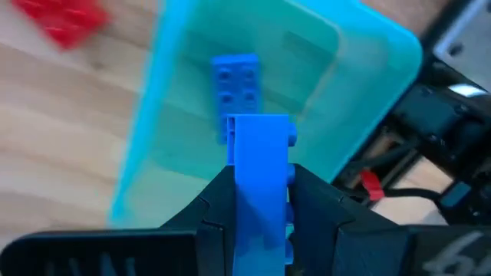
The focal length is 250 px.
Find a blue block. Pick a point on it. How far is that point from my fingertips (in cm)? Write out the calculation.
Where the fingertips would meet: pixel (268, 179), depth ≈ 10.9 cm
Blue block: pixel (235, 68), depth ≈ 16.6 cm
Forward = object depth − fingertip depth = 16.6 − 10.9 = 5.7 cm
Right of the fingertips ≈ -1.6 cm
Down from the fingertips ≈ -6.4 cm
Total distance = √(forward² + right² + down²) = √(5.7² + (-1.6)² + (-6.4)²) = 8.7 cm
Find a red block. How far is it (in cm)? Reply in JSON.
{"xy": [69, 19], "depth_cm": 14.7}
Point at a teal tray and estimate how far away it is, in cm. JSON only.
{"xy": [340, 57], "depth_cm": 18.6}
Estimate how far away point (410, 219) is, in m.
0.292
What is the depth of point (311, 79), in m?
0.194
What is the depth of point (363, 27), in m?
0.175
